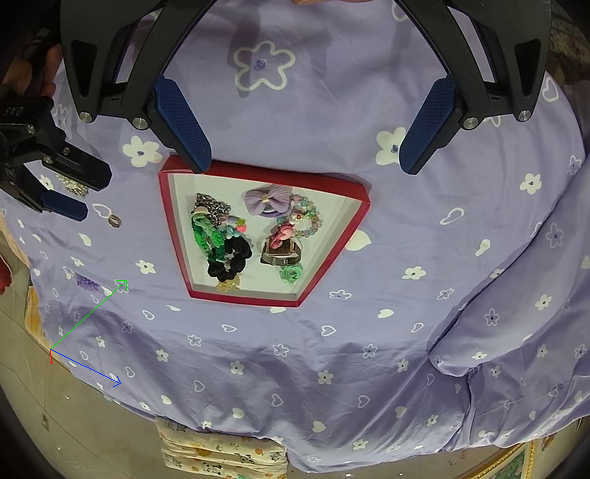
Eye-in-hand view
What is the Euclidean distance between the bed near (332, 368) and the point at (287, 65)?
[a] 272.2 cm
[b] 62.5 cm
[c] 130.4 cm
b
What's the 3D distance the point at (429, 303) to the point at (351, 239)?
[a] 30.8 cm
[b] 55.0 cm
a
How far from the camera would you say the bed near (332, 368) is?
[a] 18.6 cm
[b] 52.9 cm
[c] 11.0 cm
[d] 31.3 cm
b
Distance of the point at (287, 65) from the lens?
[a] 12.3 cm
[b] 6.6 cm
a
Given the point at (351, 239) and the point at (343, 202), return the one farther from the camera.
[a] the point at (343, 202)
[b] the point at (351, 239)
b
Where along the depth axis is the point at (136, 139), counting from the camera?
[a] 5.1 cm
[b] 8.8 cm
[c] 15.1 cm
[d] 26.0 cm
c
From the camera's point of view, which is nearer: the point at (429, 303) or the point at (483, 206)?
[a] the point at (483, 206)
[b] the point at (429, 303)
a
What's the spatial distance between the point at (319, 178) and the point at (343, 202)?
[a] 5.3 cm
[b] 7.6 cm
a
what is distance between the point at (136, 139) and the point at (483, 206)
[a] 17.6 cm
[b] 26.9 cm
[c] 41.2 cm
c
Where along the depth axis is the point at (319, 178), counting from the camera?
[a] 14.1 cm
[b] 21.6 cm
b
